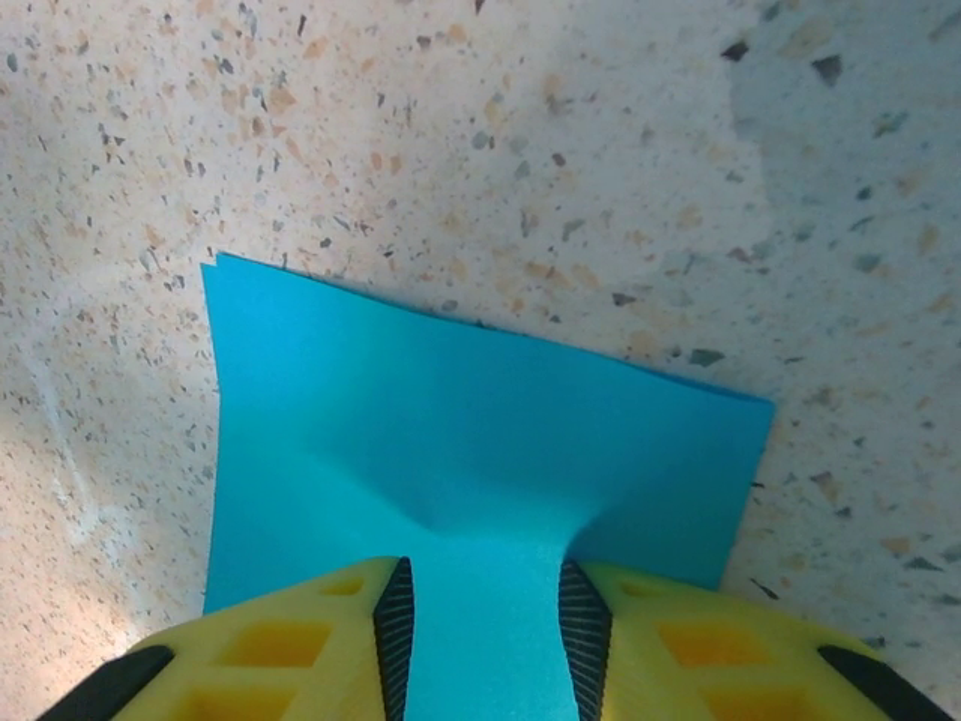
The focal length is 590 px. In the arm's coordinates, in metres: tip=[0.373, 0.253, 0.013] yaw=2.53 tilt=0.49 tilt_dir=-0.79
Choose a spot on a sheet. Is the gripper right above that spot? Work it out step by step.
Sheet: at (481, 436)
Where the gripper would land: (504, 566)
Error right in the picture ≈ -0.004 m
Error up in the picture ≈ 0.023 m
Picture right, in the arm's axes = (cos(yaw), sin(yaw)) = (cos(2.53), sin(2.53)) = (-0.819, 0.574)
Picture up, in the arm's axes = (-sin(yaw), cos(yaw)) = (-0.574, -0.819)
Move = error right * picture right + error up * picture up = -0.004 * (-0.819, 0.574) + 0.023 * (-0.574, -0.819) = (-0.010, -0.021) m
Target = tip + move = (0.373, 0.253) + (-0.010, -0.021) = (0.363, 0.232) m
Distance to move = sqrt((-0.010)^2 + (-0.021)^2) = 0.023 m
Lined up (within 0.02 m)? 0.023 >= 0.02, so no
